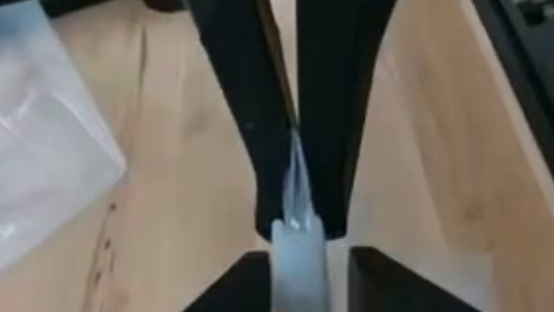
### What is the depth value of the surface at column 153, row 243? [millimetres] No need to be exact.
342

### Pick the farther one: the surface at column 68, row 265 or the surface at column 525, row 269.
surface at column 68, row 265

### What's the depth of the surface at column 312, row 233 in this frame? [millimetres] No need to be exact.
104

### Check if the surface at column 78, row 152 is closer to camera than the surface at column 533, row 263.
No

